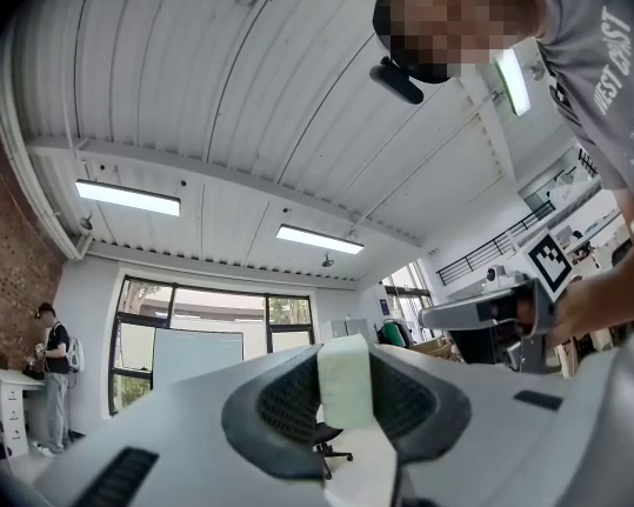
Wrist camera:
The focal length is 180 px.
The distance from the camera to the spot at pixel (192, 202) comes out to 6.1 feet.
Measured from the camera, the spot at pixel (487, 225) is 18.1 feet away.
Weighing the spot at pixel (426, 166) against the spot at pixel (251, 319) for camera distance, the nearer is the spot at pixel (426, 166).
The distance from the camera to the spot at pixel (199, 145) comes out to 4.4 feet.
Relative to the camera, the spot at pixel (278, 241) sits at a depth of 8.8 feet.
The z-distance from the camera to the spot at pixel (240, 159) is 5.0 feet.
